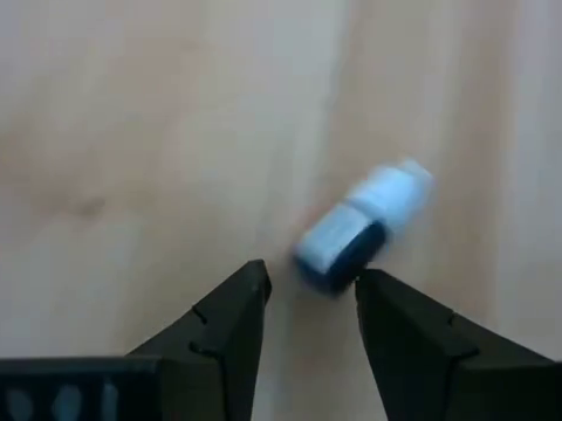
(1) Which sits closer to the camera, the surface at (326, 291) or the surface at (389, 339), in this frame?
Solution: surface at (389, 339)
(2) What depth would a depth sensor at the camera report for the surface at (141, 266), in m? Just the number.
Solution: 0.091
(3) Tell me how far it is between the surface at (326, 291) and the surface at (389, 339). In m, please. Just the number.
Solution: 0.024
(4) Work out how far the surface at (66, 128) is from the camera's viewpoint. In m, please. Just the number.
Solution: 0.087
